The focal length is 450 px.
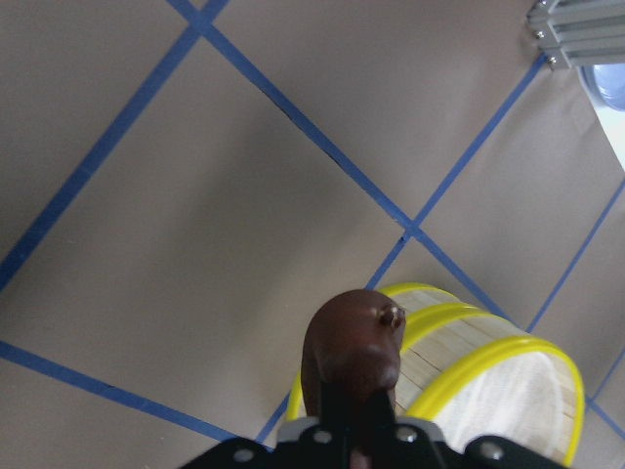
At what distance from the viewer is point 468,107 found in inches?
16.11

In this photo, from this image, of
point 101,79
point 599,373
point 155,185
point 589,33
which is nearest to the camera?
point 101,79

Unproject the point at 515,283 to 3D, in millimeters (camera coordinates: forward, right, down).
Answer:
(507, 222, 56)

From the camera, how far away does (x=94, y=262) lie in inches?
11.63

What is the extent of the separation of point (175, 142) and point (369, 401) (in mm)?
227

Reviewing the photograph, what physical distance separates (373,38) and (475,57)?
0.109 meters

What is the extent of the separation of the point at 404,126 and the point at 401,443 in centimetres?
31.1

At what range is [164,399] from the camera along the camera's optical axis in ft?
1.126

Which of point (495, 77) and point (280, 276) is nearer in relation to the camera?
point (280, 276)

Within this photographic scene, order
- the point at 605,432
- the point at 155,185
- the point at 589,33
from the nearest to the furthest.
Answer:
the point at 155,185 → the point at 589,33 → the point at 605,432

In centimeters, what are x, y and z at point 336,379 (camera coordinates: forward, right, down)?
(14.6, 0.6, 4.7)

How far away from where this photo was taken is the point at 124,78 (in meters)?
0.277

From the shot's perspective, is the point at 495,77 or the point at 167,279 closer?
the point at 167,279

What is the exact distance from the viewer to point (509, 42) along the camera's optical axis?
1.350 feet

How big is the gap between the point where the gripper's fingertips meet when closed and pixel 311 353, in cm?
2.2

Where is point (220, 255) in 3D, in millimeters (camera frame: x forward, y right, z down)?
(335, -72, 16)

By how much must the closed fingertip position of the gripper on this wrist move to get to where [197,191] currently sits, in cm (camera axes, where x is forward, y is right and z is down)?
(15.5, -9.5, -8.8)

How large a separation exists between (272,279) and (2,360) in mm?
186

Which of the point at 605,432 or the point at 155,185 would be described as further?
the point at 605,432

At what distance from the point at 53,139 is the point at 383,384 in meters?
0.239

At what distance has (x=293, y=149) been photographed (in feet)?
1.117

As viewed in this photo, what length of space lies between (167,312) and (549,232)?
419mm

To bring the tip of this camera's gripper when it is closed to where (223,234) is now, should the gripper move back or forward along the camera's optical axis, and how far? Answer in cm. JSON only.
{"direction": "forward", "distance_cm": 17.1}

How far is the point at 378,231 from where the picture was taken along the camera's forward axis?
1.306ft

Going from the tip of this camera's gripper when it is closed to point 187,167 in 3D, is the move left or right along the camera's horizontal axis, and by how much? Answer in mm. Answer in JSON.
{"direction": "left", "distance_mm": 100}

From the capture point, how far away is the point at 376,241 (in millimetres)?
400

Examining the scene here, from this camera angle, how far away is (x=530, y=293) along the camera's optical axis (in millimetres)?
525
